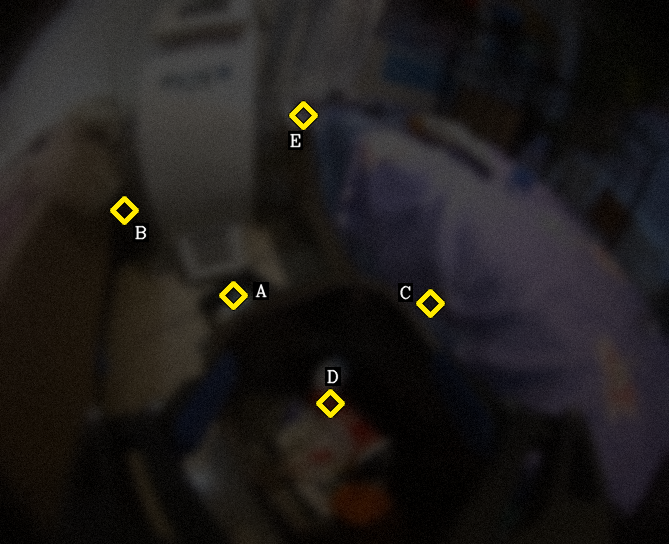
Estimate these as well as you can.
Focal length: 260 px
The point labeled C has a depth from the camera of 36.8 cm.
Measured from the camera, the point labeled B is 90.0 cm away.
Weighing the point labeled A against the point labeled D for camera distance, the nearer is the point labeled D.
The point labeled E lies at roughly 76.8 cm from the camera.
